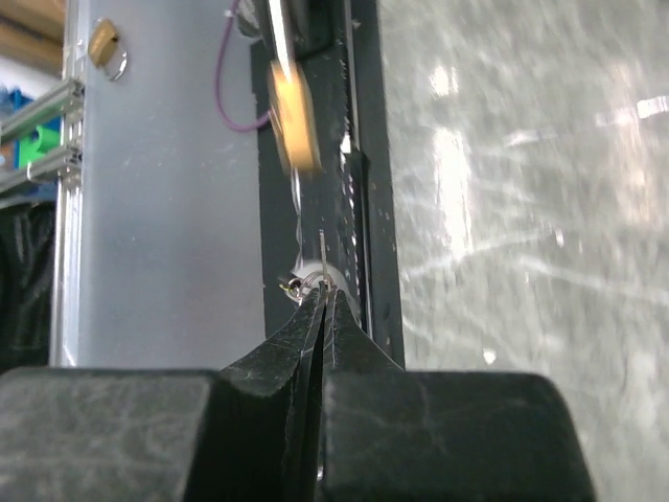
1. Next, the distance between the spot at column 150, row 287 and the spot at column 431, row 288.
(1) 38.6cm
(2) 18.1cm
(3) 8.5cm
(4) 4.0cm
(1) 38.6cm
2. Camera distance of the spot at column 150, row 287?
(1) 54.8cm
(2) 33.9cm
(1) 54.8cm
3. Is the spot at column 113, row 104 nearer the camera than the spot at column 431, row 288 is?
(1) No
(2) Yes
(1) No
